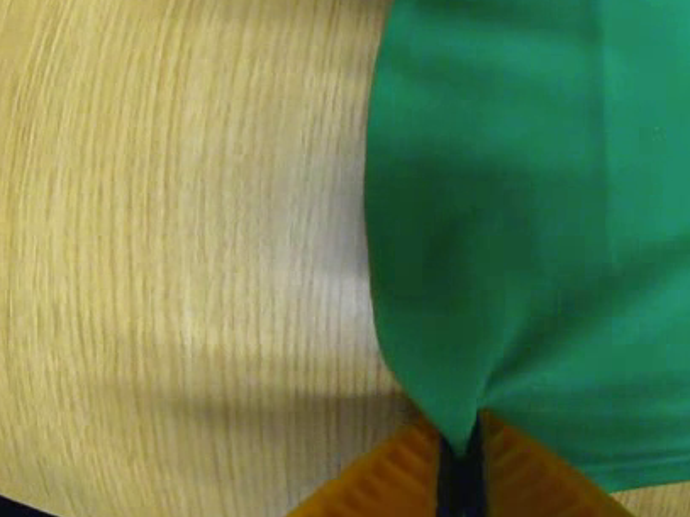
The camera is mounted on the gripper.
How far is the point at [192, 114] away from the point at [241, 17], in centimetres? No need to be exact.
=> around 4 cm
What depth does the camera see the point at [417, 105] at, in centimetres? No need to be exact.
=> around 17 cm
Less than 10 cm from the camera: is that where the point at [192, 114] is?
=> no
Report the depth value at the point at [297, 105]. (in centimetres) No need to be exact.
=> around 16 cm
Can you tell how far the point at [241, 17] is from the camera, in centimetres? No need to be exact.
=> around 16 cm
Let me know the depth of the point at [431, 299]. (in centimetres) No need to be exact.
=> around 17 cm
